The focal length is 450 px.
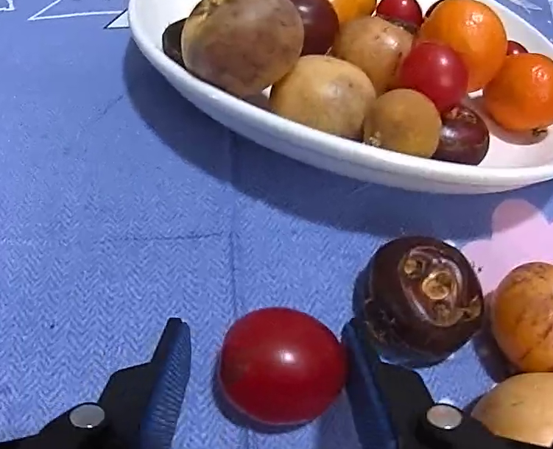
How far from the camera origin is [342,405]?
0.403 feet

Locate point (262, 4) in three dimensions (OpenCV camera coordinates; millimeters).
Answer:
(-4, -72, 137)

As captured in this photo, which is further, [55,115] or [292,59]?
[55,115]

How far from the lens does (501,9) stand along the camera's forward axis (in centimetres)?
26.9

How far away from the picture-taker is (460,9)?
176mm

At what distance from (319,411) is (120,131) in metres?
0.140

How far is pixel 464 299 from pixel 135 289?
4.01 inches

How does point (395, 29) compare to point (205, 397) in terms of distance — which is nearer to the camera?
point (205, 397)

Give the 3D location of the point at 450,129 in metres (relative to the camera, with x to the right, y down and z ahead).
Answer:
(0.067, -0.036, 0.162)

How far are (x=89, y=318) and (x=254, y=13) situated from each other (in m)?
0.110

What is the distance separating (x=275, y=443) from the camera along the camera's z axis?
113 mm

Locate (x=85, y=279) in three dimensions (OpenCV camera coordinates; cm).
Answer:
(-6.2, 1.8, 13.7)

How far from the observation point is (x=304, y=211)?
168 mm

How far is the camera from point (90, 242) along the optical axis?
0.479 feet

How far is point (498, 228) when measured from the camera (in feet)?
0.581

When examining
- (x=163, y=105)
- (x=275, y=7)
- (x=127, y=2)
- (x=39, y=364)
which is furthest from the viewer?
(x=127, y=2)

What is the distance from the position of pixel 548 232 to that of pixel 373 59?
0.110 metres

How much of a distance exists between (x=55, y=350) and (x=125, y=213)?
0.185ft

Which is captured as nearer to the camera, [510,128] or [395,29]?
[395,29]

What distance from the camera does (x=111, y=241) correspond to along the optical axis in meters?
0.148

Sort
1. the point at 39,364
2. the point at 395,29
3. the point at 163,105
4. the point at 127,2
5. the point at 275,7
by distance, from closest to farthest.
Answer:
the point at 39,364, the point at 275,7, the point at 395,29, the point at 163,105, the point at 127,2

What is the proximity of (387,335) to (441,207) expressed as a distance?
7.4 centimetres

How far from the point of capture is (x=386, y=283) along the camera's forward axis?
0.427 feet
